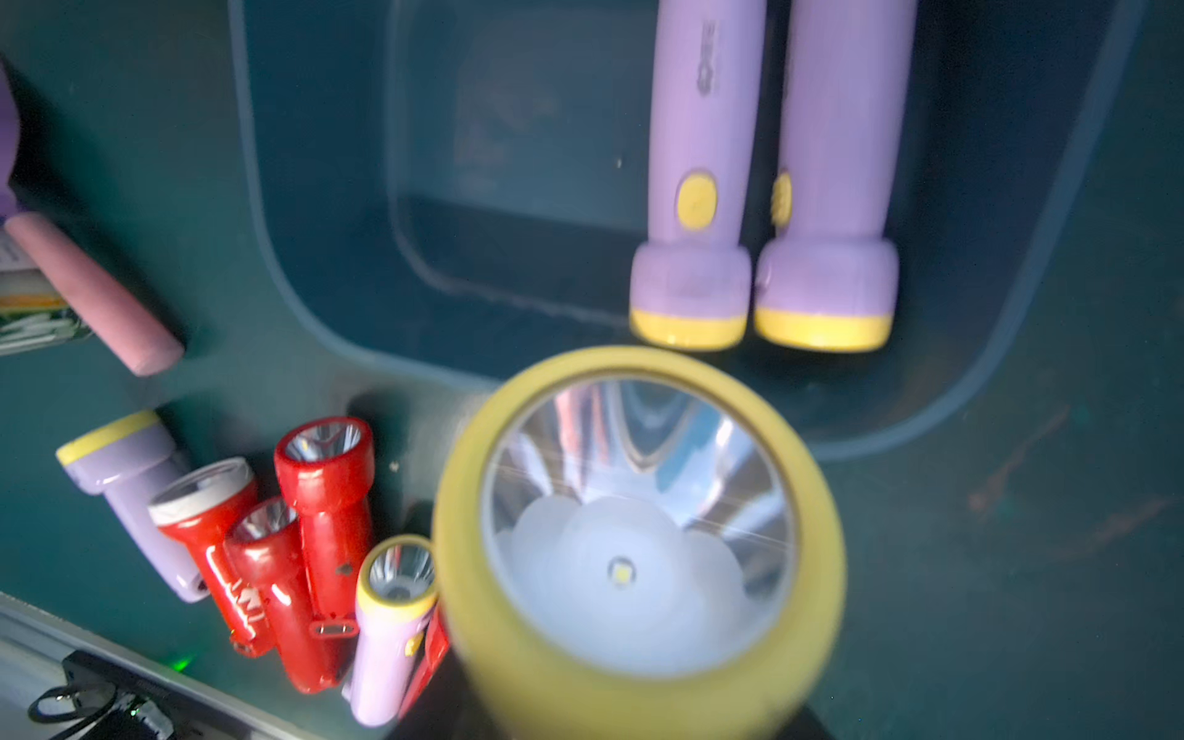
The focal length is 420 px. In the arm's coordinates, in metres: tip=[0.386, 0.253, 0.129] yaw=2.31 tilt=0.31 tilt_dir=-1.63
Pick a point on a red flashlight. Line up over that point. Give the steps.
Red flashlight: pixel (327, 451)
Going straight down, the gripper lands at: (653, 408)
Error right in the picture ≈ -0.172 m
Error up in the picture ≈ -0.028 m
Picture right, in the arm's axes = (cos(yaw), sin(yaw)) = (cos(2.31), sin(2.31)) = (-0.674, 0.739)
Picture up, in the arm's axes = (-sin(yaw), cos(yaw)) = (-0.739, -0.674)
Move = error right * picture right + error up * picture up = -0.172 * (-0.674, 0.739) + (-0.028) * (-0.739, -0.674) = (0.137, -0.108) m
Goal = tip + move = (0.386, 0.253) + (0.137, -0.108) = (0.523, 0.145) m
Length of the move = sqrt(0.137^2 + (-0.108)^2) = 0.174 m
Lined up already (within 0.02 m)? 0.174 >= 0.02, so no
